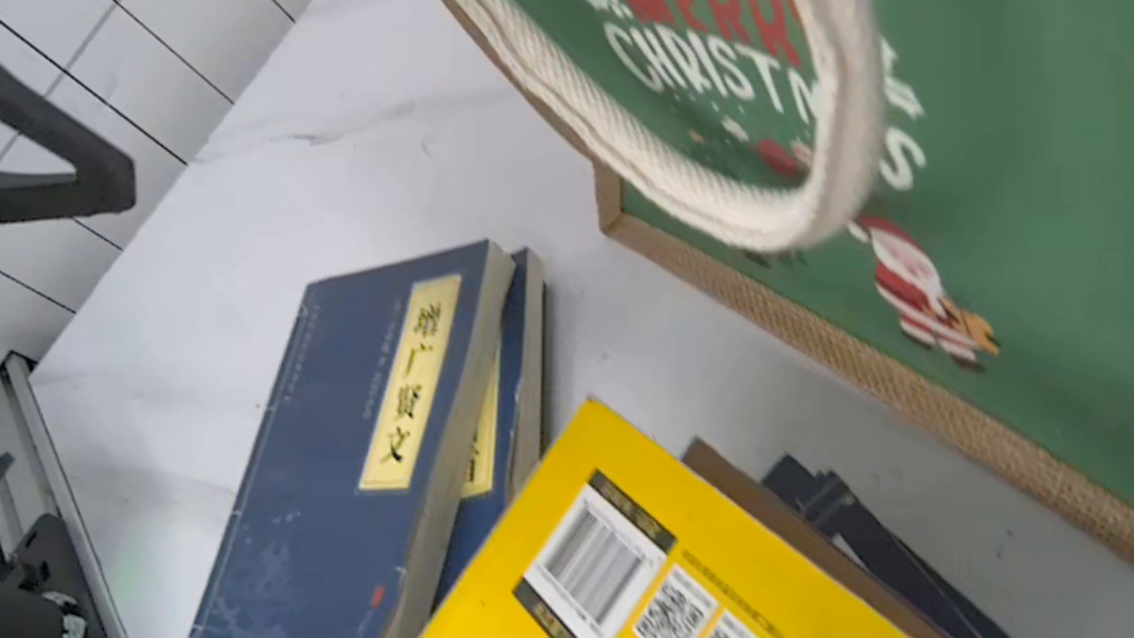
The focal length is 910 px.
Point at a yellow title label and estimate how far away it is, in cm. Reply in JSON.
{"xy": [435, 298], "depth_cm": 40.3}
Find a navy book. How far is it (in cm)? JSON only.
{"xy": [334, 541], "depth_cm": 37.1}
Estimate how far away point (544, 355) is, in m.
0.403
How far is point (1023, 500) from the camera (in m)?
0.270
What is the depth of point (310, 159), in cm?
59.8
